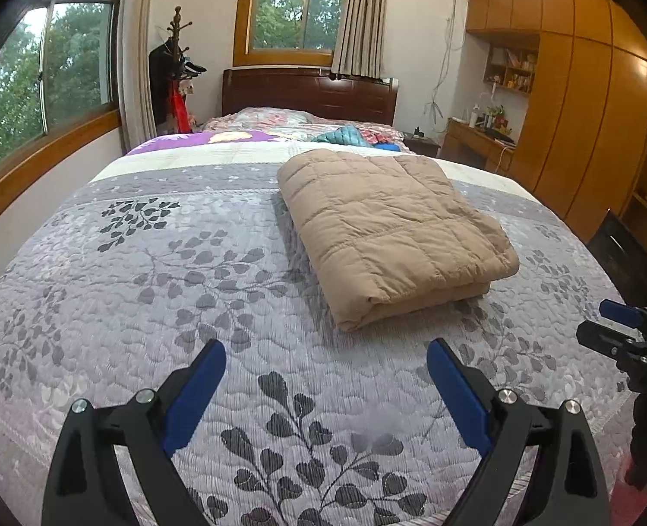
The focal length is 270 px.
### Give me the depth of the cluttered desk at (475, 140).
2142 mm or so.

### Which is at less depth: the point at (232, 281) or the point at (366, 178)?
The point at (232, 281) is in front.

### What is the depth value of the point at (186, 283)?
Depth: 279 mm.

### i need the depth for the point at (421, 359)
I'd estimate 236 mm.

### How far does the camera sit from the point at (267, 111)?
The camera is 2141 mm from the point at (267, 111).

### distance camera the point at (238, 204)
I'd say 417 mm.

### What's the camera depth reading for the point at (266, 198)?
It's 439 mm away.

